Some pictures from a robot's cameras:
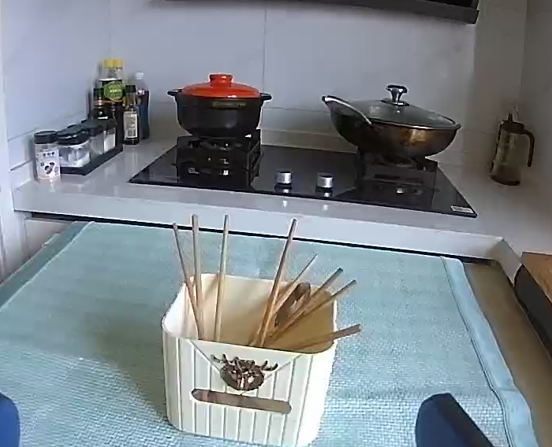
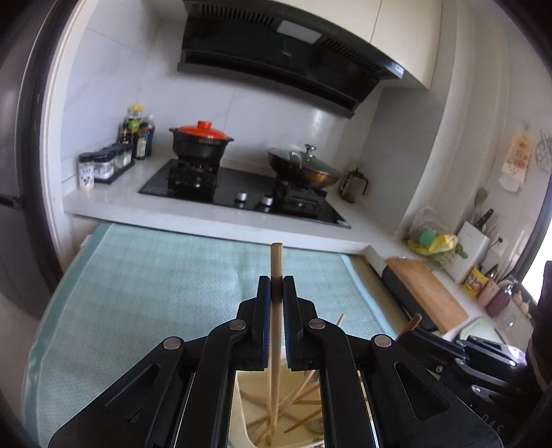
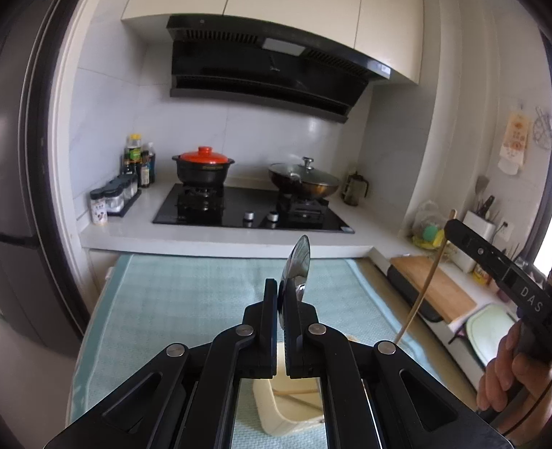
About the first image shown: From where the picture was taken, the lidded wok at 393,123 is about 1007 millimeters away.
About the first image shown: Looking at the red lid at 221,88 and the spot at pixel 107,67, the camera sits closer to the red lid at 221,88.
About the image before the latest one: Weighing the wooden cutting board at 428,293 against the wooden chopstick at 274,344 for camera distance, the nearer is the wooden chopstick.
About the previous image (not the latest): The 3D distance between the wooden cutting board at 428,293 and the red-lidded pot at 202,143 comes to 867 millimeters.
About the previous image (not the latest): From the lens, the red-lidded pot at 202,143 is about 654 millimeters away.
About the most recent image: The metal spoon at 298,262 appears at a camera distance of 124 millimeters.
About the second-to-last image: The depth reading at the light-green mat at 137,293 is 343 millimeters.
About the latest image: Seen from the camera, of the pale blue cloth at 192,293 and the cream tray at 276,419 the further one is the pale blue cloth.
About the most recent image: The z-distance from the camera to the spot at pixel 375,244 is 803 millimeters.
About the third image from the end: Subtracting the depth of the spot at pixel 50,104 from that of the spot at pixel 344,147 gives 346 millimeters.
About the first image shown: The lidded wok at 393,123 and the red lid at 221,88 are 411 millimeters apart.
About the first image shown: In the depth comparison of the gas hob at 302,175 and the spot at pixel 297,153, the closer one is the gas hob at 302,175.
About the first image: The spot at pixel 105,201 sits 941 millimeters from the camera.
